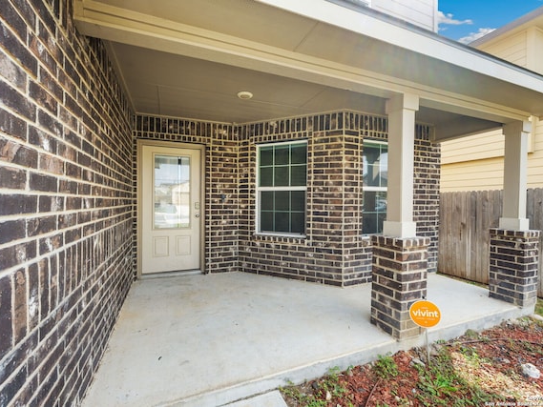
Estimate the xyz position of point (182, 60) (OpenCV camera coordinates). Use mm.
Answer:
(-781, -1256, 2262)

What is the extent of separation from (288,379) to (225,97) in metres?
2.89

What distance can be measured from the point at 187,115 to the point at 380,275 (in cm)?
326

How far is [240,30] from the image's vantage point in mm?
1744

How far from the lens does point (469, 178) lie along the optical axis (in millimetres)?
6359

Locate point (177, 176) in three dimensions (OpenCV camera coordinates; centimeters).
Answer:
(-146, -42, 402)

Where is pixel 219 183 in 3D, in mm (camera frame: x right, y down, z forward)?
(-838, -319, 4114)

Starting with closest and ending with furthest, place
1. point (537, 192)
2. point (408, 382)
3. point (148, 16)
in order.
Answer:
point (148, 16) → point (408, 382) → point (537, 192)

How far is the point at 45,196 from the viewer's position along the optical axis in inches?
42.6

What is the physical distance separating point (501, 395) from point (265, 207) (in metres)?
3.15

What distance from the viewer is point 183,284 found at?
356 centimetres

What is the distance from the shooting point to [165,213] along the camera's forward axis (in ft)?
13.0

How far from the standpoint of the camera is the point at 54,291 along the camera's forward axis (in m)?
1.16

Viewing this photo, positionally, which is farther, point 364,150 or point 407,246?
point 364,150

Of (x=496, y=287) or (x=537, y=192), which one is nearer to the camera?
(x=496, y=287)

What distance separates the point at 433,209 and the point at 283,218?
8.29 ft

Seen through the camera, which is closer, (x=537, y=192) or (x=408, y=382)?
(x=408, y=382)

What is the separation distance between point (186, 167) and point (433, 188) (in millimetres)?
4060

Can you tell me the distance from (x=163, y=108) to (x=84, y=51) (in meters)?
1.99

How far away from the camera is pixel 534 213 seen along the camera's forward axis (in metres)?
4.00

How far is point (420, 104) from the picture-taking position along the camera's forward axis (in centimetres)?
274

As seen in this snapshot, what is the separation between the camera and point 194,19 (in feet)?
5.36

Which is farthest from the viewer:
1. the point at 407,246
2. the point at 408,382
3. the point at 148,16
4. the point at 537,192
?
the point at 537,192
